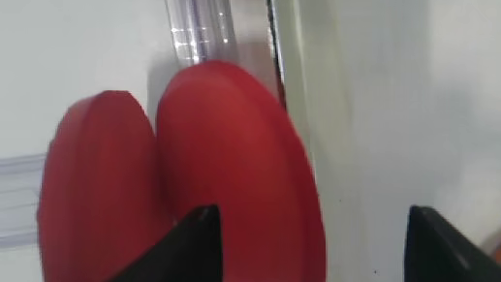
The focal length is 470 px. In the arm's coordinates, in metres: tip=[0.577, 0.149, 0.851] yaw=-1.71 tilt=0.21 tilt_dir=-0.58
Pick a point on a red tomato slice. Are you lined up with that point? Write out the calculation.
Red tomato slice: at (231, 150)
Spot straight below the gripper: (315, 224)
Gap right in the image ~ -0.021 m
Gap up in the image ~ 0.018 m
Image right, in the arm's axes = (cos(yaw), sin(yaw)) = (cos(-1.71), sin(-1.71)) = (-0.139, -0.990)
Image up, in the arm's axes = (-sin(yaw), cos(yaw)) = (0.990, -0.139)
Move = gap right * image right + gap up * image up = -0.021 * (-0.139, -0.990) + 0.018 * (0.990, -0.139) = (0.021, 0.018) m
Goal = tip + move = (0.577, 0.149) + (0.021, 0.018) = (0.598, 0.167) m
Distance to move = sqrt(0.021**2 + 0.018**2) = 0.028 m
Lined up (within 0.02 m)? 0.028 >= 0.02, so no
